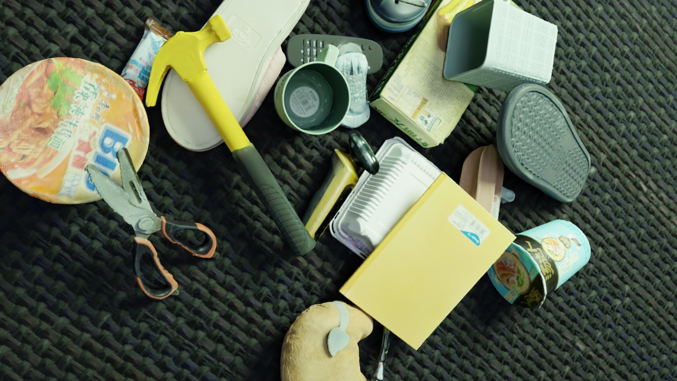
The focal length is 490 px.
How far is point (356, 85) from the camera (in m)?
0.643
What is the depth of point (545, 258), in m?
0.655
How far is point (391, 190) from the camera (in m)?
0.643
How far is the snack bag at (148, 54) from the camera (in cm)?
60.2
